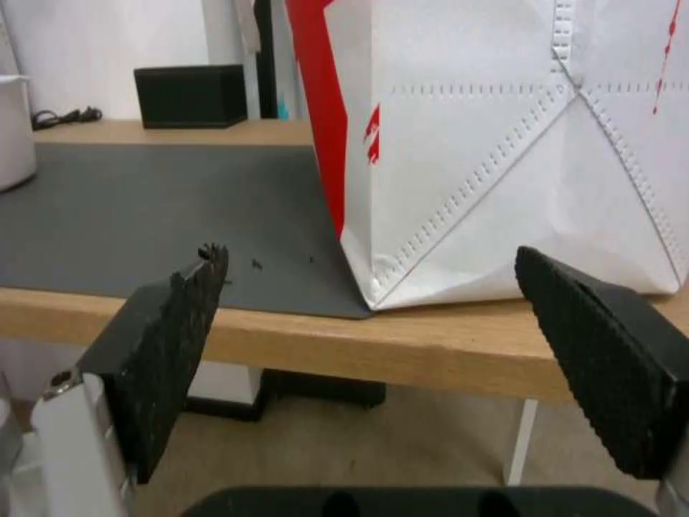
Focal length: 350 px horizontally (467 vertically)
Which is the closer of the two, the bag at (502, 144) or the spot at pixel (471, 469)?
the bag at (502, 144)
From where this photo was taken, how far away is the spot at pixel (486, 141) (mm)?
182 millimeters
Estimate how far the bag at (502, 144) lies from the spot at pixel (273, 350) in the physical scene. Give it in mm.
150 millimeters
